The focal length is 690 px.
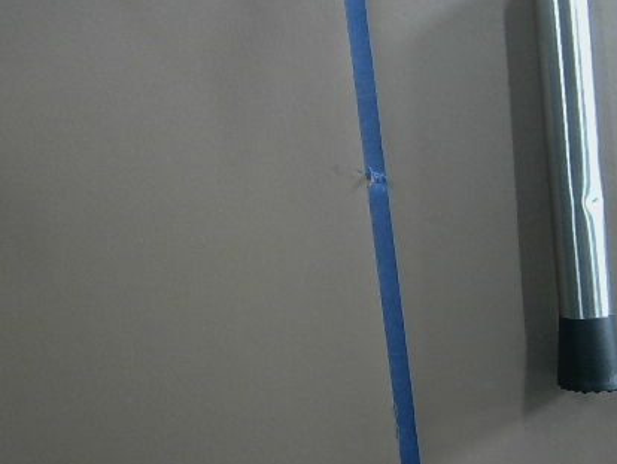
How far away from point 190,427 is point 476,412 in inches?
5.77

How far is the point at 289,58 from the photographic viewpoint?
342 millimetres

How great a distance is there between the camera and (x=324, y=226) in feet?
1.139

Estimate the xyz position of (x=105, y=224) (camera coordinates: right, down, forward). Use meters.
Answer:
(-0.102, -0.004, 0.351)

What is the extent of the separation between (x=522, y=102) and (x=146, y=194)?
0.192 m

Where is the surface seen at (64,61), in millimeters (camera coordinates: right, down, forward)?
(-119, -83, 346)

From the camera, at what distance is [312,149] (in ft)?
1.131

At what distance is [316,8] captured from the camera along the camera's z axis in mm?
340

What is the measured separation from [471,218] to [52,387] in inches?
9.01

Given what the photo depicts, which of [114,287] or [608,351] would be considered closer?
[608,351]

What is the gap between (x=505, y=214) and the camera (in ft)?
1.127

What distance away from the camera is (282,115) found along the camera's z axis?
34.4 cm

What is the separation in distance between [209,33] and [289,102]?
5.1 cm

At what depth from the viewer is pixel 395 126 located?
0.343m

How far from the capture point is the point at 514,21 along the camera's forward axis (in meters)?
0.337

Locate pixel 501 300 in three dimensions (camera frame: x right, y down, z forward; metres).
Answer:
(0.098, 0.035, 0.347)

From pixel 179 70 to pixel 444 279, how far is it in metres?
0.168

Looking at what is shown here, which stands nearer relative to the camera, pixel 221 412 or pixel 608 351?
pixel 608 351

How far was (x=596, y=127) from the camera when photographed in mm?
329

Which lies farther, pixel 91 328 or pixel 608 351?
pixel 91 328

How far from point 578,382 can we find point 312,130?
17.7 cm
